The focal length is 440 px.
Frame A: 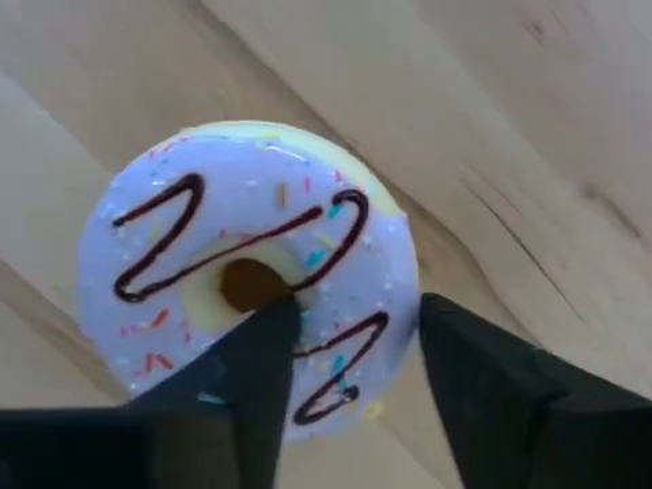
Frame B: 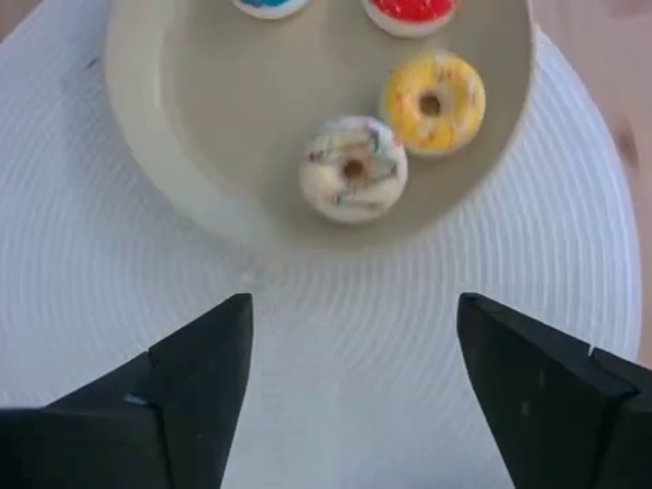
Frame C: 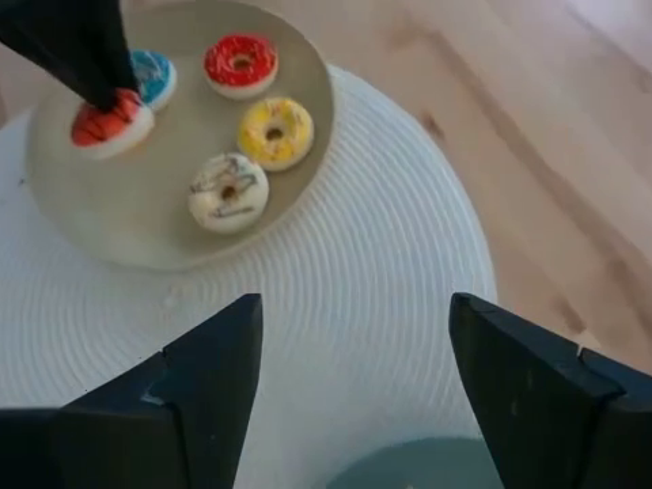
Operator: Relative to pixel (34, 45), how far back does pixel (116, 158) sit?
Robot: 9.3 cm.
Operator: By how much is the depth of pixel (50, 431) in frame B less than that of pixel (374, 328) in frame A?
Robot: 6.6 cm.
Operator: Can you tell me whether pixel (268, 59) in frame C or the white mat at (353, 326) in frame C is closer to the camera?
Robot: The white mat at (353, 326) in frame C.
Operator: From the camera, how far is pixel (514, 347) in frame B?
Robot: 8.7 cm.
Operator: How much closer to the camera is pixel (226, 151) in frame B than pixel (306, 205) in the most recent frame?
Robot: 5.9 cm.
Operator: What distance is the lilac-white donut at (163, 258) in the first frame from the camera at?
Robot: 10.0 cm.
